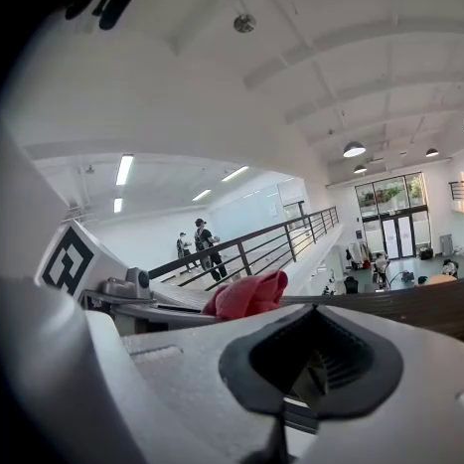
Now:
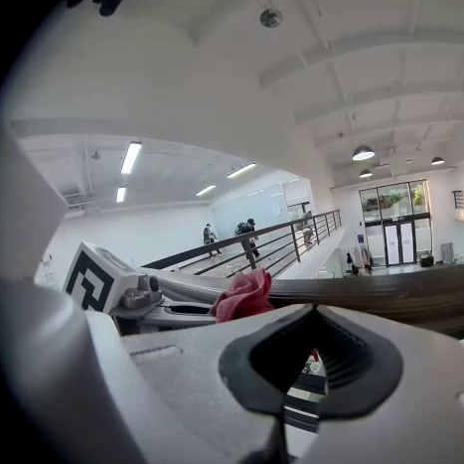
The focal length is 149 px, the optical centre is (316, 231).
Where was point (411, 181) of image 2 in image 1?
[407, 174]
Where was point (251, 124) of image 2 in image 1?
[239, 128]
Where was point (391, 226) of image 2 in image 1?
[389, 220]
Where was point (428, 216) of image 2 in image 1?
[426, 208]
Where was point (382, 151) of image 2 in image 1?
[375, 145]
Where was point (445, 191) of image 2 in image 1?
[442, 182]
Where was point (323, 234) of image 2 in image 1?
[319, 232]
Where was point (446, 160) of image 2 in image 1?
[440, 151]
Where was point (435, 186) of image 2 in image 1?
[431, 178]
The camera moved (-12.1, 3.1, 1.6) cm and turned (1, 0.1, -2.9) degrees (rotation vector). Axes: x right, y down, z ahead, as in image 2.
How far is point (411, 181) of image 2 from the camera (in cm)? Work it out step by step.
In image 1: (407, 174)
Lens distortion: too large to triangulate
Depth ≈ 650.4 cm
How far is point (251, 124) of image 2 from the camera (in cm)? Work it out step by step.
In image 1: (239, 128)
Lens distortion: too large to triangulate
Depth ≈ 200.3 cm
